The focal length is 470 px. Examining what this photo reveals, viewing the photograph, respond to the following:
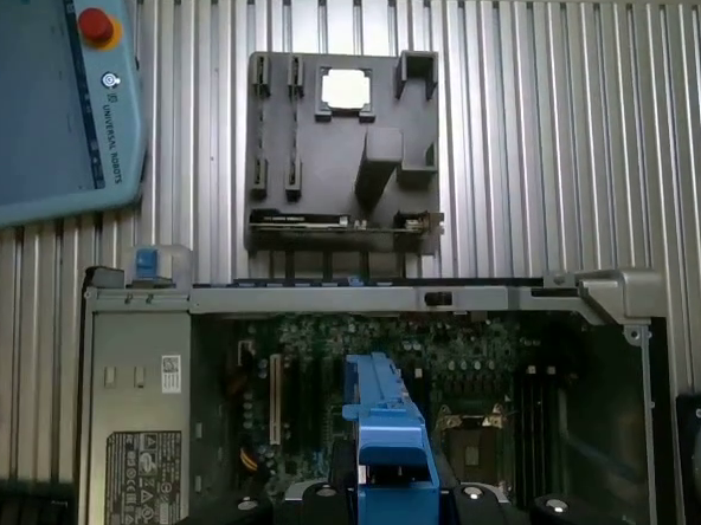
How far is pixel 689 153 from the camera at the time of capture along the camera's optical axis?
532 mm

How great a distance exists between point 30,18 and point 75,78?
76 millimetres

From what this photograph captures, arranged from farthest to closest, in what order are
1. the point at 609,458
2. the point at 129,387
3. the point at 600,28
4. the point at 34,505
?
1. the point at 600,28
2. the point at 34,505
3. the point at 609,458
4. the point at 129,387

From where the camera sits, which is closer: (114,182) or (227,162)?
(114,182)

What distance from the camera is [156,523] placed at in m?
0.308

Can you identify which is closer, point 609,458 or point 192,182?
point 609,458

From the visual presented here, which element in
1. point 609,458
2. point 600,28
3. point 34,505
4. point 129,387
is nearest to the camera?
point 129,387

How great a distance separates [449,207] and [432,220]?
0.125 m

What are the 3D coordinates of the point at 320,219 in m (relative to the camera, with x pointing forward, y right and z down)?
(0.421, -0.027, -0.039)

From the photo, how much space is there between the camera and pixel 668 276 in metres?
0.514

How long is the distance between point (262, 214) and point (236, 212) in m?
0.076

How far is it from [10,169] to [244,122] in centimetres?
23.6

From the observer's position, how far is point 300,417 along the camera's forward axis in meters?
0.459

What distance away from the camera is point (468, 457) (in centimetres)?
46.4

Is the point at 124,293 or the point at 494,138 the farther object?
the point at 494,138

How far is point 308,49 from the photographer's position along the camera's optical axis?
1.698 feet

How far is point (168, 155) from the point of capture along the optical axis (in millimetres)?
496

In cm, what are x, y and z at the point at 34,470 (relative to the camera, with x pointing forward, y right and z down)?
(46.3, -32.1, 21.1)

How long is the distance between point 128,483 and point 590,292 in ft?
1.153

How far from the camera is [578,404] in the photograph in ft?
1.457

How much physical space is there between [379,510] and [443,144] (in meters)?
0.464

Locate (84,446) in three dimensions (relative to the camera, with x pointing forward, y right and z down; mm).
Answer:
(309, -180, 124)

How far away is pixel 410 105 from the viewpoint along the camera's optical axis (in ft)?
1.664
